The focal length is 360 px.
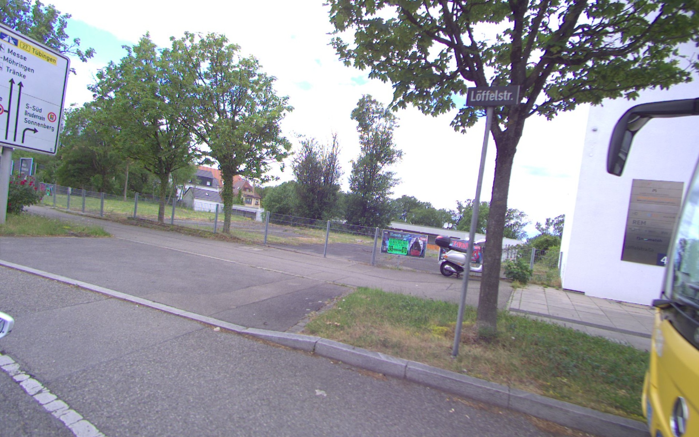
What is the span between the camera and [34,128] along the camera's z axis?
10521 mm

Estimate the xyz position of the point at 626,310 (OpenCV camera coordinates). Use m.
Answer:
(5.96, 1.71, 7.77)

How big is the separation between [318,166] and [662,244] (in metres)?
32.1

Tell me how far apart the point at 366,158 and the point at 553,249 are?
760 inches

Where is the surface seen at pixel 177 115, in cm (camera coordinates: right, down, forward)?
(-645, -402, 1331)

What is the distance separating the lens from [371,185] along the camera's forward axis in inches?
1455

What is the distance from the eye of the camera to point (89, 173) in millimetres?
58959

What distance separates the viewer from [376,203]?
37643 mm

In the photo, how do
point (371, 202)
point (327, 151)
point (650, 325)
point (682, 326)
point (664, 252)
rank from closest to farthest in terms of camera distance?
point (682, 326), point (650, 325), point (664, 252), point (371, 202), point (327, 151)

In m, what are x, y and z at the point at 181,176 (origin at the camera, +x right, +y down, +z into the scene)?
(-29.30, -8.61, 61.89)

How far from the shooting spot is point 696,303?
2.01 m

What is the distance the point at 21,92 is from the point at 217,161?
6069 mm

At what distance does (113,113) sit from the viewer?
582 inches

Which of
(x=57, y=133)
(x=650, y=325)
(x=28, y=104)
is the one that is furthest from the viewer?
(x=57, y=133)

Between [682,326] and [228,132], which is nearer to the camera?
[682,326]

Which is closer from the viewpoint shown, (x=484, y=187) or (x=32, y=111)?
(x=484, y=187)

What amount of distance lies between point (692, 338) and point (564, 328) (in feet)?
12.1

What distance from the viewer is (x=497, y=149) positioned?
4532 millimetres

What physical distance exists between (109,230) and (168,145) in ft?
19.6

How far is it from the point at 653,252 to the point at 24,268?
13242 millimetres

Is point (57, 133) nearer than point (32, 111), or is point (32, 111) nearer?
point (32, 111)

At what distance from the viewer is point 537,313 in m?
6.61

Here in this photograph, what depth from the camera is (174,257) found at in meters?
8.63
